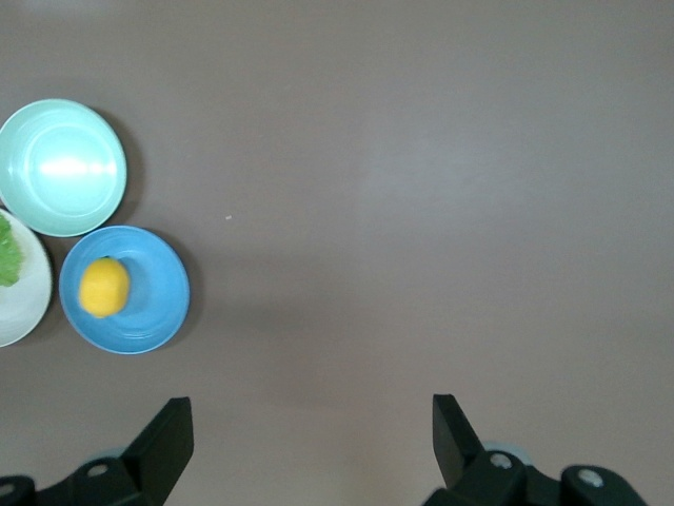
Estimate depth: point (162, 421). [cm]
12.9 cm.

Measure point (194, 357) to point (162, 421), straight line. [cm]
56.0 cm.

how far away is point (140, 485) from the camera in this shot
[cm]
11.0 cm.

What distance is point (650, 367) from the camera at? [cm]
62.0 cm.

